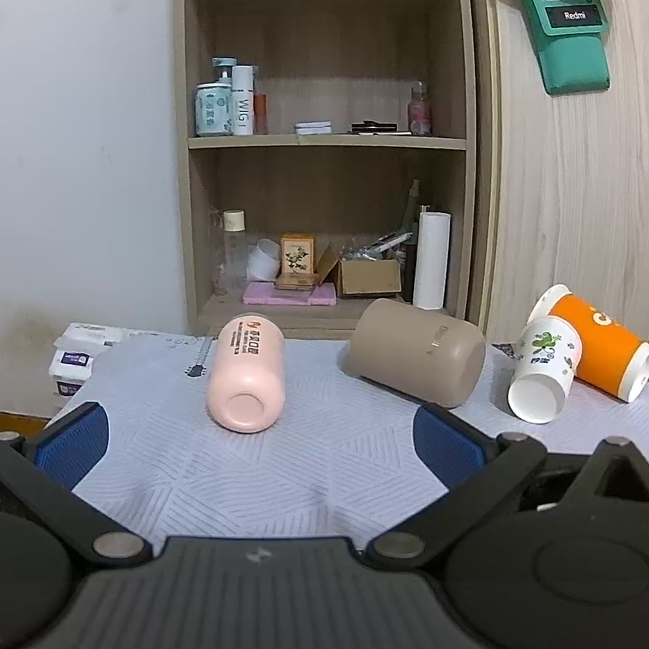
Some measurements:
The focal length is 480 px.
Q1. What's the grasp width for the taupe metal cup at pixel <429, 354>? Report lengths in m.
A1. 0.073m.

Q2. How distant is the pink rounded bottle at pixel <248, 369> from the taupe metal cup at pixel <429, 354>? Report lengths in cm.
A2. 14.6cm.

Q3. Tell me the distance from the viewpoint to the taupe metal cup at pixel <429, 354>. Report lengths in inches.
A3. 14.3in.

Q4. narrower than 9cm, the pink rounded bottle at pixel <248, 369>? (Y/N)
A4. Y.

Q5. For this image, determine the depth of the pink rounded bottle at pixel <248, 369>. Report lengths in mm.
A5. 346mm.

